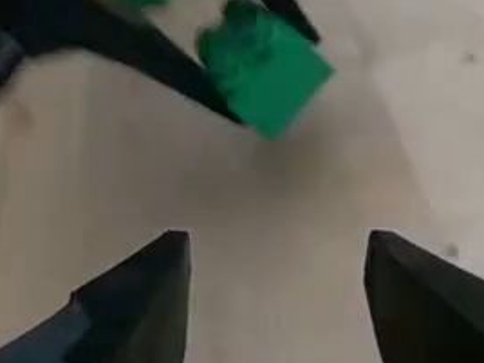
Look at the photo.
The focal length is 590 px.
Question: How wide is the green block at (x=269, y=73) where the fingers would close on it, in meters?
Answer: 0.032 m.

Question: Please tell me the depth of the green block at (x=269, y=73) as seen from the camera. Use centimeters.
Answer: 18.6 cm.

